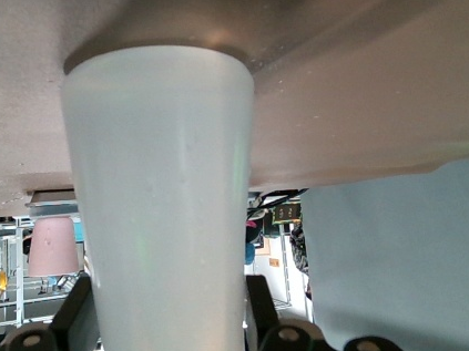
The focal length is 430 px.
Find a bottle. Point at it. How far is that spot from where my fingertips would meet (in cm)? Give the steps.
Where the fingertips would meet: at (172, 292), depth ≈ 16.4 cm
Bottle: at (160, 191), depth ≈ 12.2 cm
Forward = object depth − fingertip depth = 12.2 − 16.4 = -4.2 cm
Right of the fingertips ≈ -0.1 cm
Down from the fingertips ≈ -4.4 cm
Total distance = √(forward² + right² + down²) = √((-4.2)² + (-0.1)² + (-4.4)²) = 6.1 cm
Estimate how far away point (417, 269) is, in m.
1.549
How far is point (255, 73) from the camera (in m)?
0.166
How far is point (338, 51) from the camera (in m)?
0.151
